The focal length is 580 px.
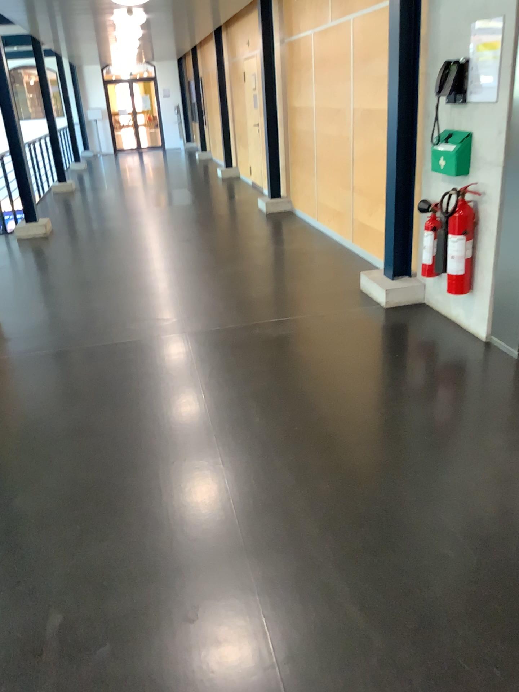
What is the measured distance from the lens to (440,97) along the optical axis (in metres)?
3.62

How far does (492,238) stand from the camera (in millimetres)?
3311

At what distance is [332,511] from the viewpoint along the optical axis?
2.23 metres

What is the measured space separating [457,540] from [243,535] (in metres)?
0.77

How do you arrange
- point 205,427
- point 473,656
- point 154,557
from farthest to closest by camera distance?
point 205,427 > point 154,557 > point 473,656

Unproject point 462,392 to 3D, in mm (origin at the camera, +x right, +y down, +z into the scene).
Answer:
(1068, 280, 3020)

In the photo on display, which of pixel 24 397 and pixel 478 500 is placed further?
pixel 24 397

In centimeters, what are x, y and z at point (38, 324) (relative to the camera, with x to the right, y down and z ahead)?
(-166, -11, 434)

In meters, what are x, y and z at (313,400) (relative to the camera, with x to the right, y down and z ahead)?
(0.29, 0.33, 3.04)

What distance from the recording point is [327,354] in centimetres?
357

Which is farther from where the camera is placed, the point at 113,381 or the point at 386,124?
the point at 386,124

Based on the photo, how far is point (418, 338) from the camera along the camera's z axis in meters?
3.71

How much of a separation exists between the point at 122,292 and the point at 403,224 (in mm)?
2370

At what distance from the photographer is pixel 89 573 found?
2014mm

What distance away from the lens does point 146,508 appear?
2.32 meters

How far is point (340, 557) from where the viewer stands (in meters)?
2.01

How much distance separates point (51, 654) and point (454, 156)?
319cm

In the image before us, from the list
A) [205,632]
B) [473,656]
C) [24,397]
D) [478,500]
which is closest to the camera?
[473,656]

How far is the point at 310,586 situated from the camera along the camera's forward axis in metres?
1.90

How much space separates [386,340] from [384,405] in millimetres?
841

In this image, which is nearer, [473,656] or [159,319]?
[473,656]

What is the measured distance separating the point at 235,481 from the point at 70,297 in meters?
3.00

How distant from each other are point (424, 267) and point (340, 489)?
7.14 ft
